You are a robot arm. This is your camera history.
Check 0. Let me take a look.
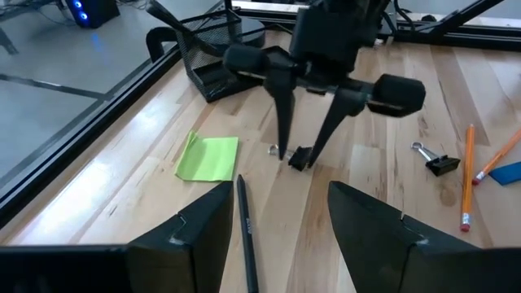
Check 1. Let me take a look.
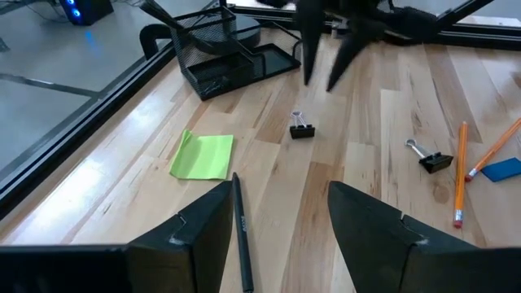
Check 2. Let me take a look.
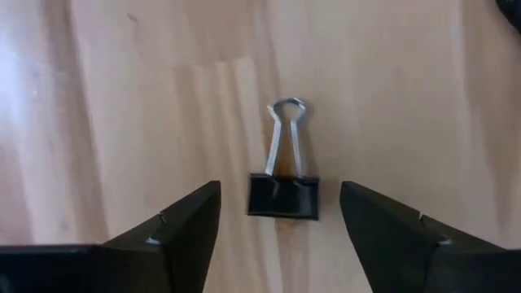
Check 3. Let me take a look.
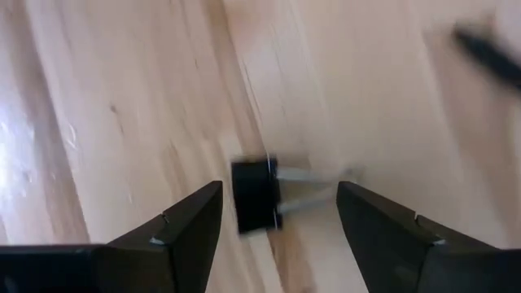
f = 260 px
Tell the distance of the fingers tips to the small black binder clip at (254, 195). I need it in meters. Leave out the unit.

0.019

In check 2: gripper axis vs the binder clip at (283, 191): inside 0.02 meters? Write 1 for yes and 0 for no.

1

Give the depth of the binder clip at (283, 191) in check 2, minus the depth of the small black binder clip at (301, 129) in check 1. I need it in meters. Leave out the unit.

-0.240

